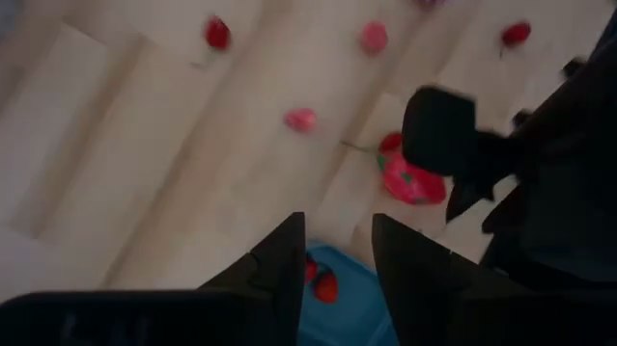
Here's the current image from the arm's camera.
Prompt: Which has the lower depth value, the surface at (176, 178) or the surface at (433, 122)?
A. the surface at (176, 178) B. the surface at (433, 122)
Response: B

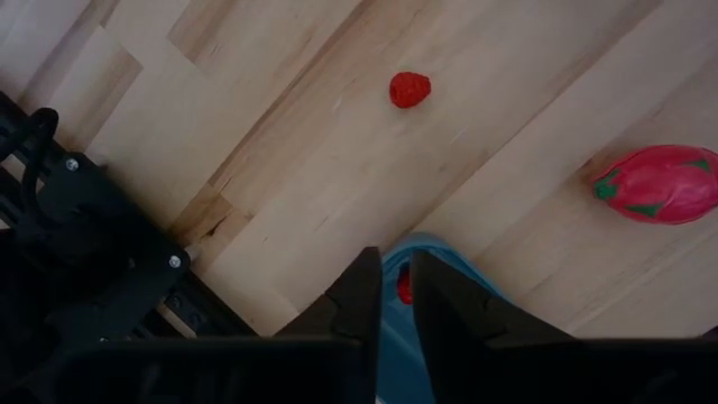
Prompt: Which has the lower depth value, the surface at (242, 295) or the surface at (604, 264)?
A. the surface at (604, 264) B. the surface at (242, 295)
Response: A

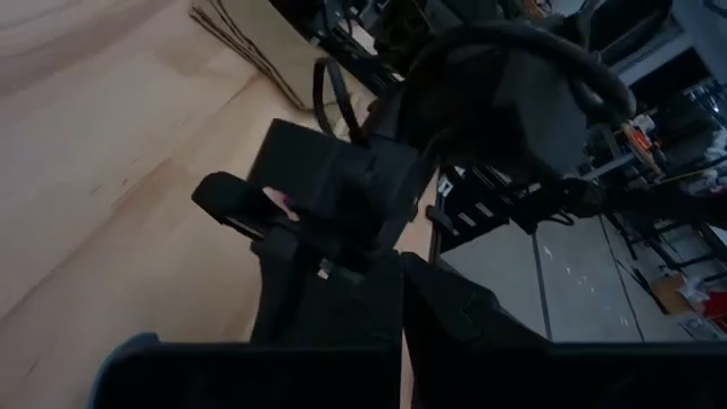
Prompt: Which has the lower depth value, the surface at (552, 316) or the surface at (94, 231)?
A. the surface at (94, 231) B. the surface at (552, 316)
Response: A

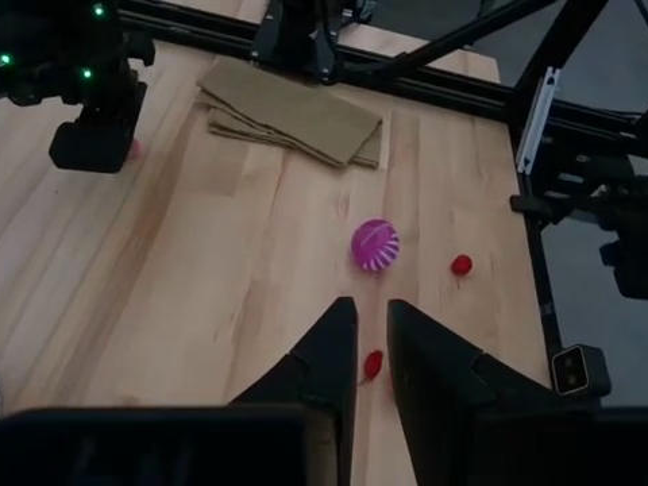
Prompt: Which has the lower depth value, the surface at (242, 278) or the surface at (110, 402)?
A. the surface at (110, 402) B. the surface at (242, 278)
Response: A

